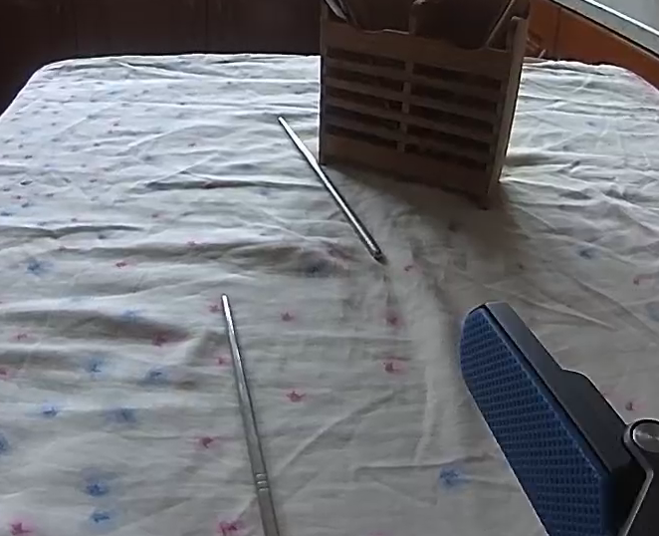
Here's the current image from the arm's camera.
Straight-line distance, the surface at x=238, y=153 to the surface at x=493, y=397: 0.409 metres.
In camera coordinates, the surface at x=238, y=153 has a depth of 0.488 metres.
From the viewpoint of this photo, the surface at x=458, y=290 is 0.362 metres away.
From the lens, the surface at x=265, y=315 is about 0.332 metres away.
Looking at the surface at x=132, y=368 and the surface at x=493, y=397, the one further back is the surface at x=132, y=368.
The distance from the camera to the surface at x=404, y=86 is 0.426 metres.
